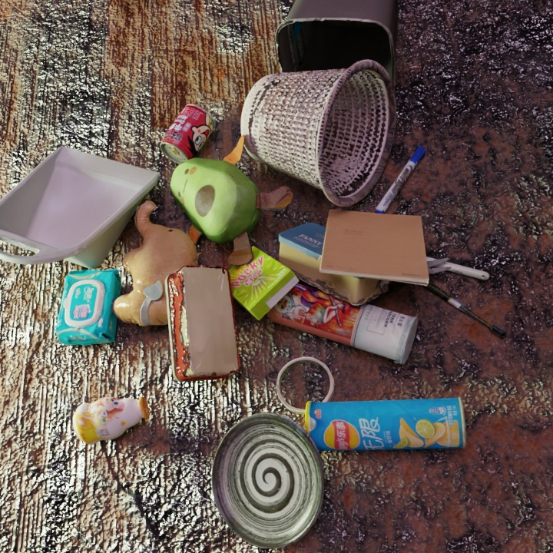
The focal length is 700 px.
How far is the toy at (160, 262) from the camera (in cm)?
115.5
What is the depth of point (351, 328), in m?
1.014
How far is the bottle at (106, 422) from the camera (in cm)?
105.7
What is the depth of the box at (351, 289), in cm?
107.1
